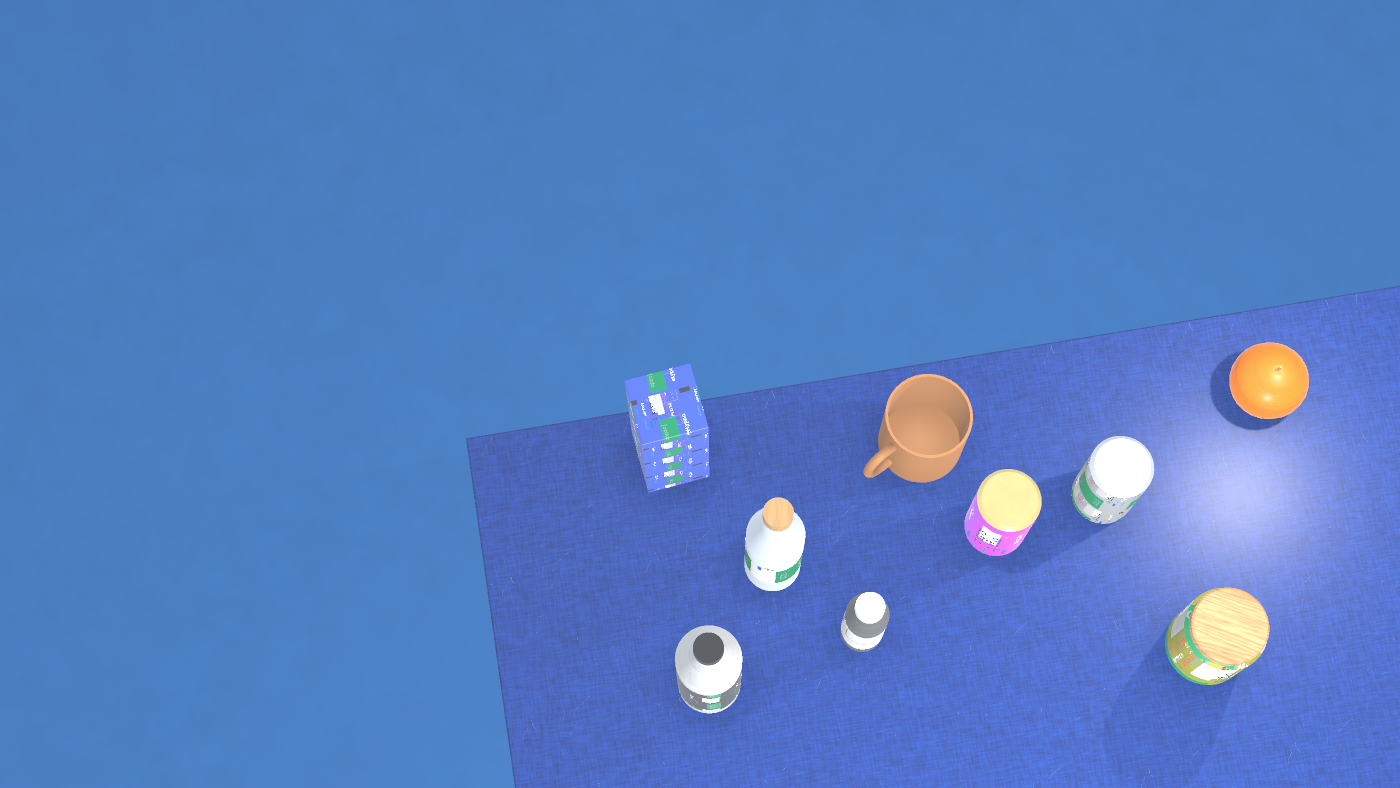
1. Checking: how far is the bottle at 708,668 from my camera right now in meters?
Looks like 1.99 m.
2. How wide is the can at 1112,479 from the gripper's point of view in meters?
Probably around 0.06 m.
3. Can you measure the can at 1112,479 to the bottle at 708,668 in meters?
It's about 0.46 m.
4. From this vantage point, how far off is the can at 1112,479 in meters?
Looks like 2.10 m.
5. Let's figure out how wide the mug at 922,429 is. I need it in meters.
My estimate is 0.09 m.
6. I want to know how far the mug at 922,429 is from the camera. I need it in meters.
Depth: 2.24 m.
